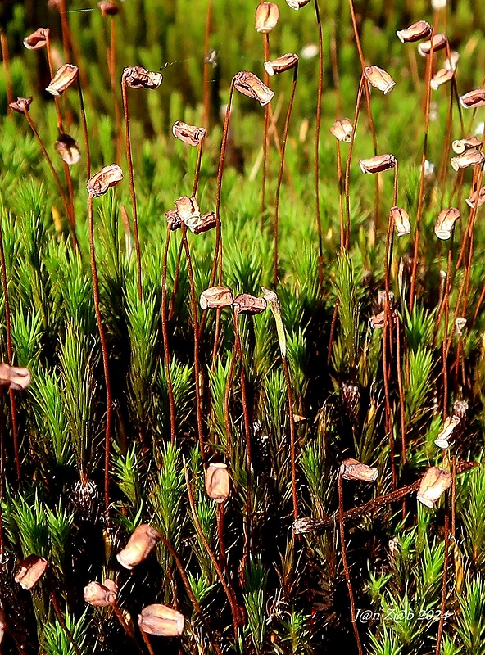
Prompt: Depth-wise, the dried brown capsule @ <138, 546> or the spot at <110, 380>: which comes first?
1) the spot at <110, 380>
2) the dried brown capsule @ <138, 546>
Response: 2) the dried brown capsule @ <138, 546>

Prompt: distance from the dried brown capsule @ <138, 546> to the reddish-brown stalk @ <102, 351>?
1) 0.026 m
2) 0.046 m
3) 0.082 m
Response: 1) 0.026 m

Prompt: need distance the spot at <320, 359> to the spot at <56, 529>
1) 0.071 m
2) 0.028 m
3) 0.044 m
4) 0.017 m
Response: 3) 0.044 m

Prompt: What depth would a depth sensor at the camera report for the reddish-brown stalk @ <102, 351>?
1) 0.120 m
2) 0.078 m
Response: 1) 0.120 m

